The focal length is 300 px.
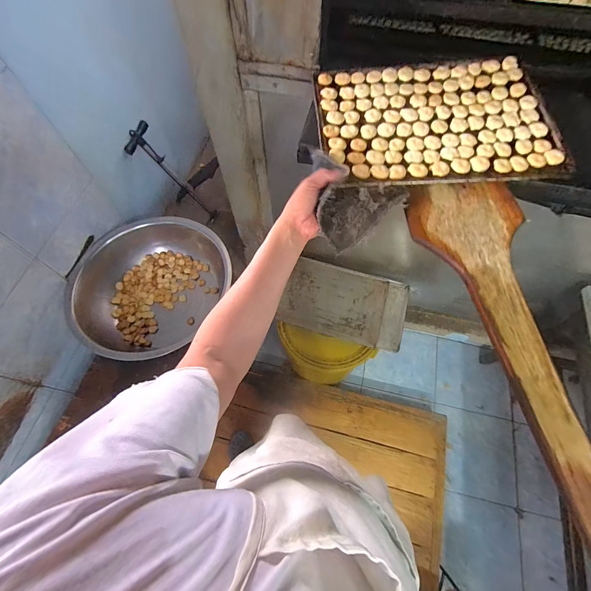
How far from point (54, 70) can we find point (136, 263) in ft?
2.396

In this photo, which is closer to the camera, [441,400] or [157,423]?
[157,423]

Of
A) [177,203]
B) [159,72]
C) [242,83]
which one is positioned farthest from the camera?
[177,203]

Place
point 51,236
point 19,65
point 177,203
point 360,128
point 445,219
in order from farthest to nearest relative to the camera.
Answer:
point 177,203, point 51,236, point 19,65, point 360,128, point 445,219

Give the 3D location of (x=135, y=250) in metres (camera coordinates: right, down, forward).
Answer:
(-0.756, -0.206, 1.429)

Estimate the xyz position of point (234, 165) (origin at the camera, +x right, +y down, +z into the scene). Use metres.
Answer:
(-0.208, -0.444, 1.047)

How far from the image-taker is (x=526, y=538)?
1320mm

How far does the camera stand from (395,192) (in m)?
0.533

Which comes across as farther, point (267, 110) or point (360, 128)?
point (267, 110)

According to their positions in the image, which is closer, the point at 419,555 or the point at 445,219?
the point at 445,219

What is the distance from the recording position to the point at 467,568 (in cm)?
130.9

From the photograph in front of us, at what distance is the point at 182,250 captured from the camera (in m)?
1.489

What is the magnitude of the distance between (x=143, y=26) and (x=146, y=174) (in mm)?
597

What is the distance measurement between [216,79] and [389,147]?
1.771 ft

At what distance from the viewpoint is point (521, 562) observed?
1297 mm

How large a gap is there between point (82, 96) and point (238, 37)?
851 millimetres

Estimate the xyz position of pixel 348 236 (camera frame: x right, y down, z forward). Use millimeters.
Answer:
(91, -100, 517)

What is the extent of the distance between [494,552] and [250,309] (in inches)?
70.64

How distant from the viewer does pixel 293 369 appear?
155.0 centimetres

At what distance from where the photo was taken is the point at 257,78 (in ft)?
2.605

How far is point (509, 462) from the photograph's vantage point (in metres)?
1.470

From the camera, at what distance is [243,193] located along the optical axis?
116.0 cm

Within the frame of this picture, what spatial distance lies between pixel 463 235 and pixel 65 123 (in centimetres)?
141.2
